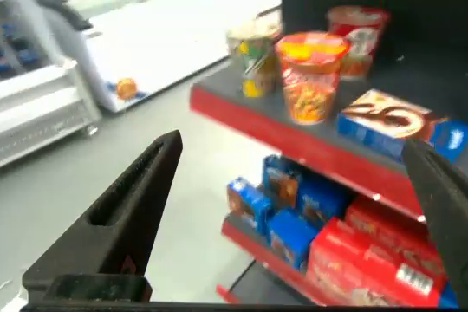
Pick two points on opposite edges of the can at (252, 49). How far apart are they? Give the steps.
Actual size ≈ 11.5 cm
Edges: (249, 22), (257, 96)
Size in the image = √((257 − 249)² + (96 − 22)²) = 74 px
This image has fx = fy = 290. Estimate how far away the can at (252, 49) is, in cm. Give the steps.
Depth = focal length × actual size / size in the image = 290 × 11.5 / 74 = 45.1 cm
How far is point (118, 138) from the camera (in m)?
2.133
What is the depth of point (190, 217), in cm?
158.8
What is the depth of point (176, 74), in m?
2.764
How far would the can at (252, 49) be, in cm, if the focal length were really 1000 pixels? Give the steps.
Depth = focal length × actual size / size in the image = 1000 × 11.5 / 74 = 155.4 cm
